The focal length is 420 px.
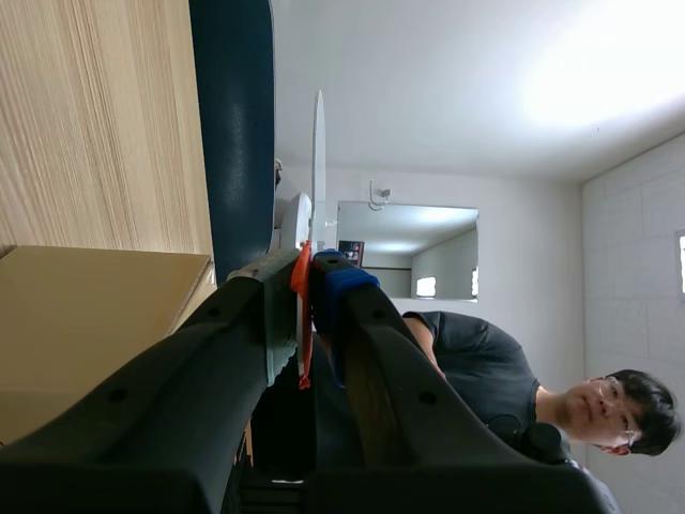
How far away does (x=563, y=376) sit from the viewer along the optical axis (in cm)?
250.6

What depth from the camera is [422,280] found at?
3025 millimetres

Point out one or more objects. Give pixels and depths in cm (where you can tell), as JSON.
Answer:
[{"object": "person", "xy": [535, 395], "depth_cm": 100.9}, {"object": "disc", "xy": [318, 161]}]

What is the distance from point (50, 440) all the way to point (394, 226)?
9.319ft

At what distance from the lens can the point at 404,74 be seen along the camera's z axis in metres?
1.691

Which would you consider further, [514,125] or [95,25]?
[514,125]

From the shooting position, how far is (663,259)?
6.625 feet

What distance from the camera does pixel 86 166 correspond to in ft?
0.890

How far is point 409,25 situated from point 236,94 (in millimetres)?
1110

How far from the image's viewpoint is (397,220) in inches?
109.69

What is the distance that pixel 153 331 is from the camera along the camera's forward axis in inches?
6.73

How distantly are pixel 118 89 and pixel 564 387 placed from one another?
2.795 m

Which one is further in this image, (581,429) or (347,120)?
(347,120)

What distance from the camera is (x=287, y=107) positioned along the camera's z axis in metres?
2.002

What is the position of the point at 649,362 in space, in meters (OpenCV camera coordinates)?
(1.493, 0.537, 2.057)

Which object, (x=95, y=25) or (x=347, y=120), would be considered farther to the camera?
(x=347, y=120)

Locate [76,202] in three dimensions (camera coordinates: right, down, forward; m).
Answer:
(-0.174, -0.033, 0.264)

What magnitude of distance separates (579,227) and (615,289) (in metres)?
0.482
